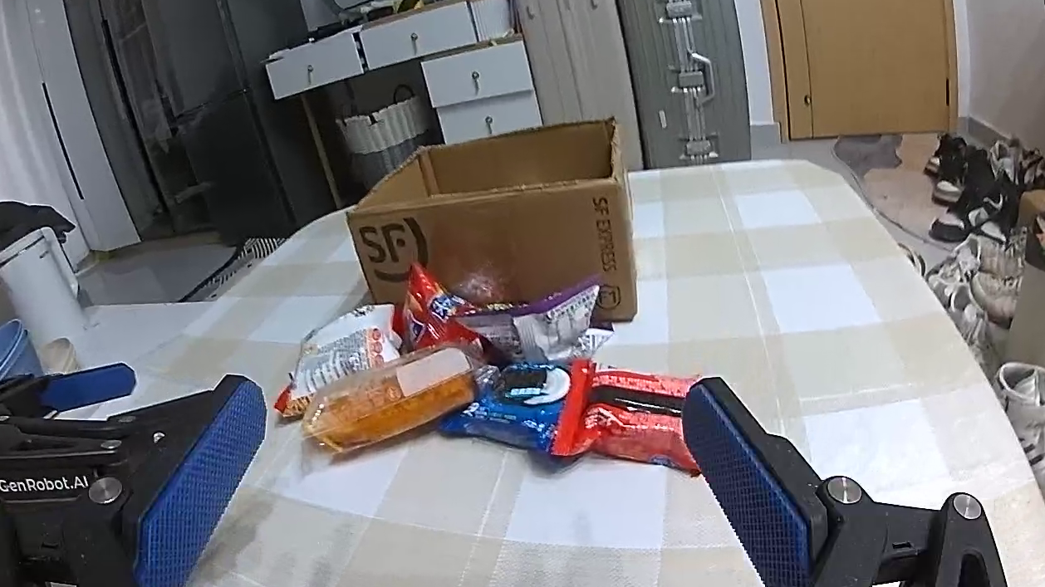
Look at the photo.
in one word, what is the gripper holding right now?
nothing

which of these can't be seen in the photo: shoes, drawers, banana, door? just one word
banana

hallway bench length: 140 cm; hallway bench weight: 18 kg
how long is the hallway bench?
the hallway bench is 140 cm long.

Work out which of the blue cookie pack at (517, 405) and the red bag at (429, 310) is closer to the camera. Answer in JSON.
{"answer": "blue cookie pack"}

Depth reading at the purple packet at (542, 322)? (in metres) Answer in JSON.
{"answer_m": 0.260}

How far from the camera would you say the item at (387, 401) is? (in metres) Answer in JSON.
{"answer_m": 0.266}

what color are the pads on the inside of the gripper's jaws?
blue

